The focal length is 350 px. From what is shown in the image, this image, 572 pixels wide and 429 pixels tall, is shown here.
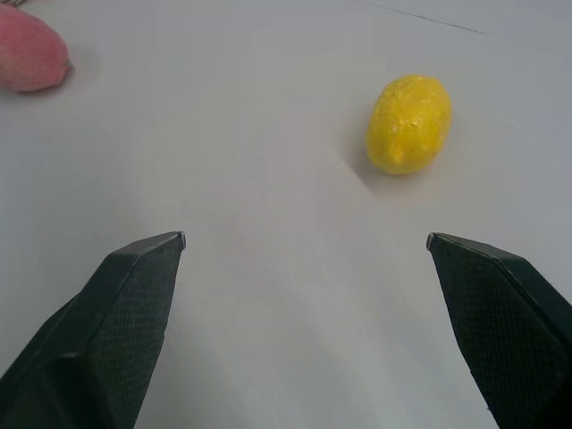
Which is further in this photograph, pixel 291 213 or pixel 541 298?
pixel 291 213

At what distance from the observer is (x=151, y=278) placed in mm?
79

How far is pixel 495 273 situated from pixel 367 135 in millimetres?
179

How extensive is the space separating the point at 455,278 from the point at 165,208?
0.699ft

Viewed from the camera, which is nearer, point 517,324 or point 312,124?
point 517,324

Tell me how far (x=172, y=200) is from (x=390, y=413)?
194 mm

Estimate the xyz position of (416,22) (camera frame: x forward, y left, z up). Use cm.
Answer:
(34.8, -13.5, 19.1)

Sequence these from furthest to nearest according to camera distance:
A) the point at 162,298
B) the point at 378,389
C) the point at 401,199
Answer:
1. the point at 401,199
2. the point at 378,389
3. the point at 162,298

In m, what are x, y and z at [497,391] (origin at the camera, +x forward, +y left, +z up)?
(0.070, -0.043, -0.036)

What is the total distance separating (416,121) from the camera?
0.719ft

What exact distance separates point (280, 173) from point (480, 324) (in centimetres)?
20.3

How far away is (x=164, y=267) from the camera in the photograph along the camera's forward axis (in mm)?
88

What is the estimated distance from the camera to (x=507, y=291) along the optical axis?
0.07 m

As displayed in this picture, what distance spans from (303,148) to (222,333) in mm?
149

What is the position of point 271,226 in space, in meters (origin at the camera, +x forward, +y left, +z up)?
(0.244, 0.007, -0.009)

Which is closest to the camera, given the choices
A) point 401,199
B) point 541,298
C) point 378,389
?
point 541,298

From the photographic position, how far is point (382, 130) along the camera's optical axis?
22.4 centimetres

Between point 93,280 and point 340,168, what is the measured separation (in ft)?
0.72

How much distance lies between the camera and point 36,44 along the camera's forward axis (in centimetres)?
28.8

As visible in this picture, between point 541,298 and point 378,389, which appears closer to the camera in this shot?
point 541,298

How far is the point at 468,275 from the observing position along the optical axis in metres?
0.08

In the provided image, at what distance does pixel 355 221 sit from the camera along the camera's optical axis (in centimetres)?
24.1

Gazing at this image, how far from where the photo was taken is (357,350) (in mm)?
196
